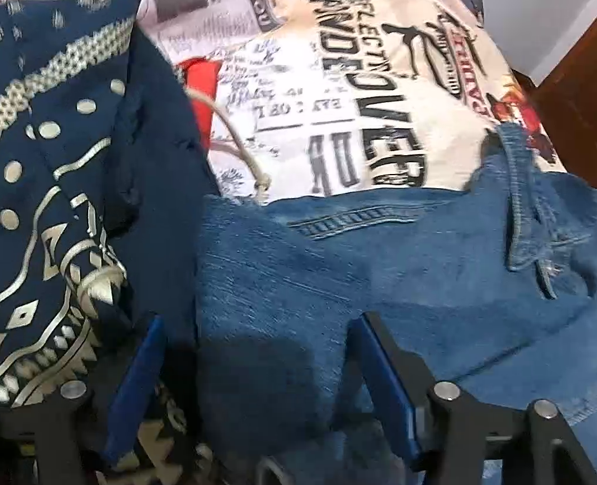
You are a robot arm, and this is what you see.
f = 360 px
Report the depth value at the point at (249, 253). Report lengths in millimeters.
115 millimeters
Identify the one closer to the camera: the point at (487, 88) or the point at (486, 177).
the point at (486, 177)
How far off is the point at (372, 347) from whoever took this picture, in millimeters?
99 millimeters
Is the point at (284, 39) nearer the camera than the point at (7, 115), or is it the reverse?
the point at (7, 115)
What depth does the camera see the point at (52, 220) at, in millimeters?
90 millimeters
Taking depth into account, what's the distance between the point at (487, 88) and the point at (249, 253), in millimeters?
457 millimeters
